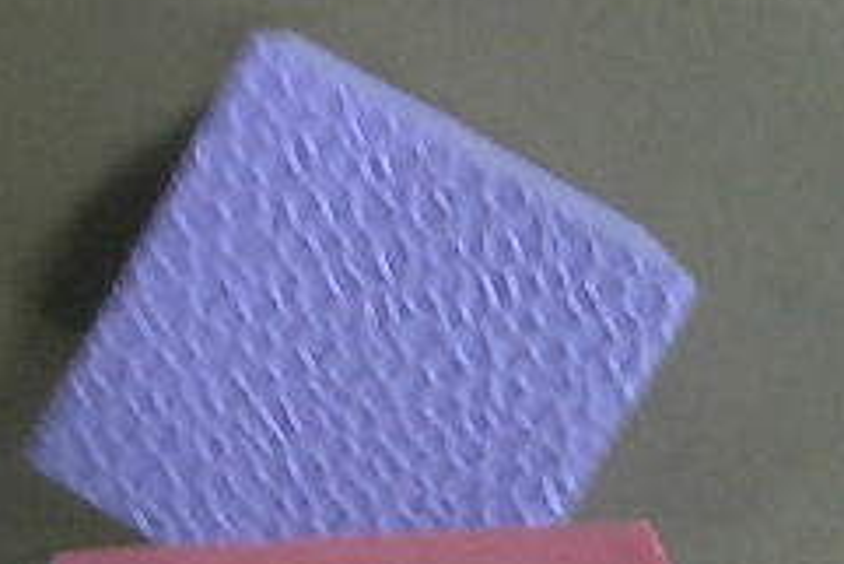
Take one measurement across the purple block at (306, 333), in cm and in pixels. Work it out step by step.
Physical size ≈ 6.0 cm
Endpoints: (143, 242), (583, 487)
Size in the image = sqrt((583 - 143)^2 + (487 - 242)^2) = 504 px
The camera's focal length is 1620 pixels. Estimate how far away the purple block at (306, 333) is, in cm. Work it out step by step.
Depth = focal length * physical size / size in the image = 1620 * 6.0 / 504 = 19.3 cm
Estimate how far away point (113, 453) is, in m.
0.20
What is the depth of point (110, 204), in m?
0.26
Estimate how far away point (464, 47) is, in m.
0.25
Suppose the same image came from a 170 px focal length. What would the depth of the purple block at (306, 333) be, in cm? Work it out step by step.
Depth = focal length * physical size / size in the image = 170 * 6.0 / 504 = 2.0 cm
